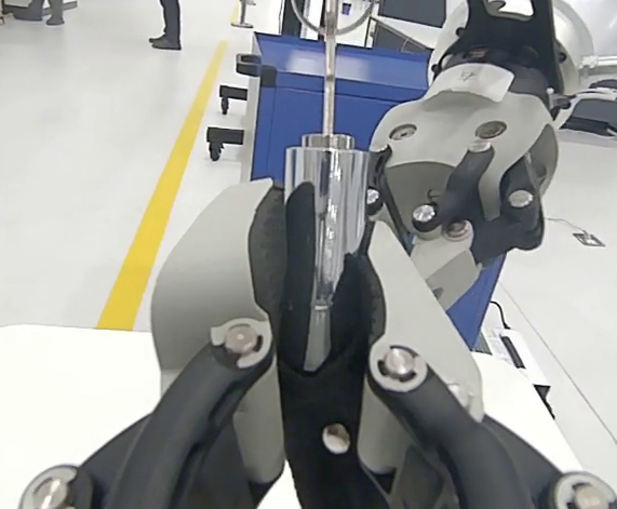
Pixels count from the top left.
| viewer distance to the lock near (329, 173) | 10.6 cm |
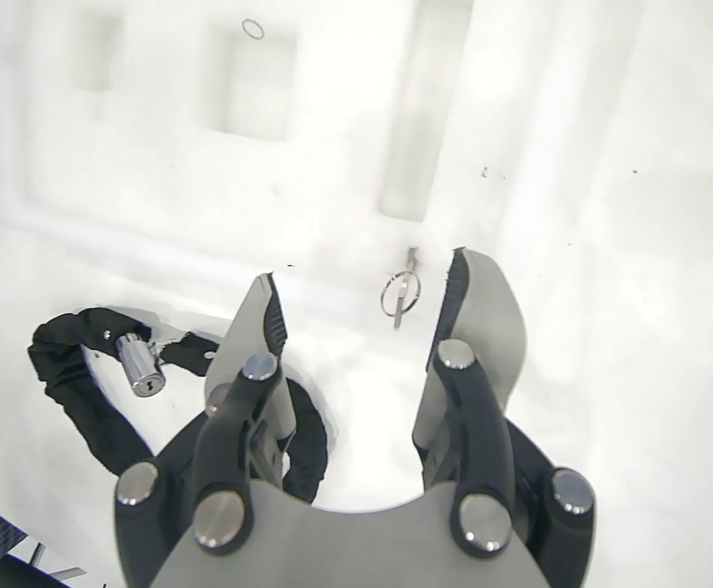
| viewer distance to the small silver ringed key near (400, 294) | 16.6 cm |
